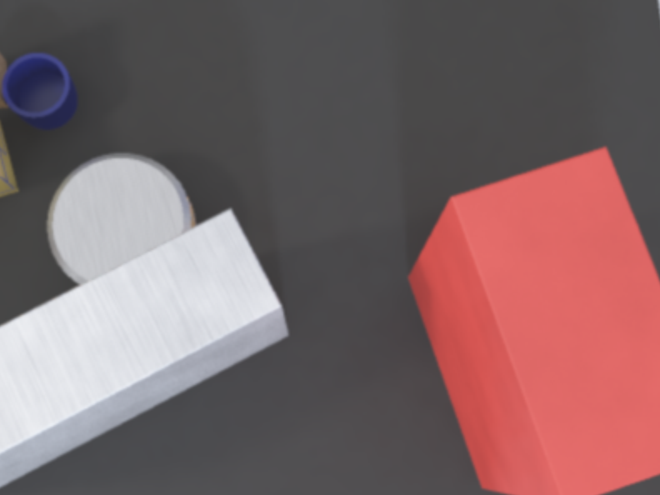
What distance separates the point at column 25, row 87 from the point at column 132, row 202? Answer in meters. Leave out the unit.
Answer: 0.113
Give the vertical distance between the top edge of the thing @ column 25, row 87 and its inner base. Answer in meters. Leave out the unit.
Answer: 0.025
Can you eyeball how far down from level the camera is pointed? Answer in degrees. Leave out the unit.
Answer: 80
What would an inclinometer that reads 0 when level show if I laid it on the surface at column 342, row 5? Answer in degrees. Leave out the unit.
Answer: 0
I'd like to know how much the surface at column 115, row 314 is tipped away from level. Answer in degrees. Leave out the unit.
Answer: 0
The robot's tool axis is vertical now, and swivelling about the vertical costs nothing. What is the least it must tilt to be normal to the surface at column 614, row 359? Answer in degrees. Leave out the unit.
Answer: 0
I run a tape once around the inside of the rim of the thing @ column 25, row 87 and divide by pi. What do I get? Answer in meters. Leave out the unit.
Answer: 0.035
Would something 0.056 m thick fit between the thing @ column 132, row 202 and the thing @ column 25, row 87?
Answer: no
